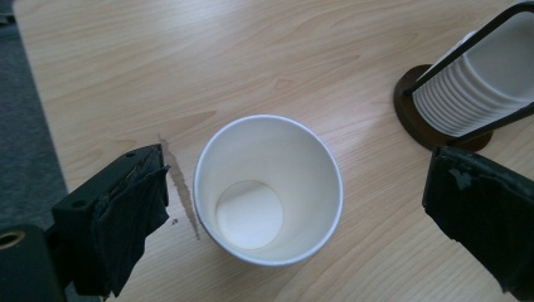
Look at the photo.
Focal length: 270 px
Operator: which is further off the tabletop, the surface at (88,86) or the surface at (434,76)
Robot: The surface at (434,76)
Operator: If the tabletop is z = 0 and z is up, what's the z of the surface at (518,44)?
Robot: 107mm
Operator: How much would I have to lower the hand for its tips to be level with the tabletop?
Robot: 114mm
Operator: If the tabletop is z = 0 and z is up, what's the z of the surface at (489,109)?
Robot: 61mm
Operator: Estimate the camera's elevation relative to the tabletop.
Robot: 217mm
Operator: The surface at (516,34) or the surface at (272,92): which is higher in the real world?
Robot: The surface at (516,34)
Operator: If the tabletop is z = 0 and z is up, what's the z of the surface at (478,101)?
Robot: 63mm
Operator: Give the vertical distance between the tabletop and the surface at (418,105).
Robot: 17mm
